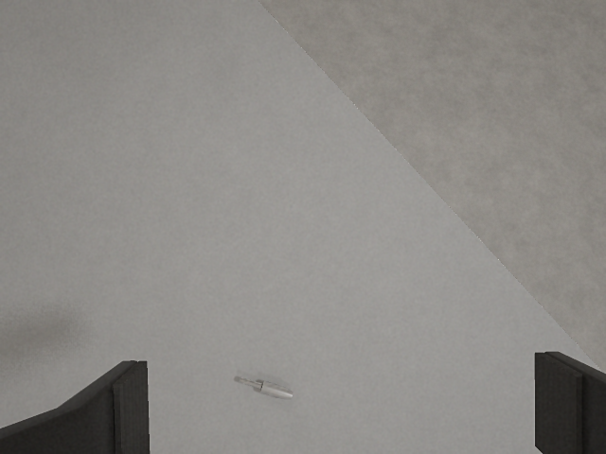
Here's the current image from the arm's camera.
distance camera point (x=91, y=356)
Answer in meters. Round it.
0.32 meters
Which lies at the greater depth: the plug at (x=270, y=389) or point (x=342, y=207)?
point (x=342, y=207)
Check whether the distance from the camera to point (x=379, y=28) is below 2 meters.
yes
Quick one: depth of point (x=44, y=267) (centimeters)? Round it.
34 centimeters
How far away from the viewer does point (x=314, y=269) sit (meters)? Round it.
0.37 meters
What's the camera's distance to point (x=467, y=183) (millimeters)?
1201 millimeters
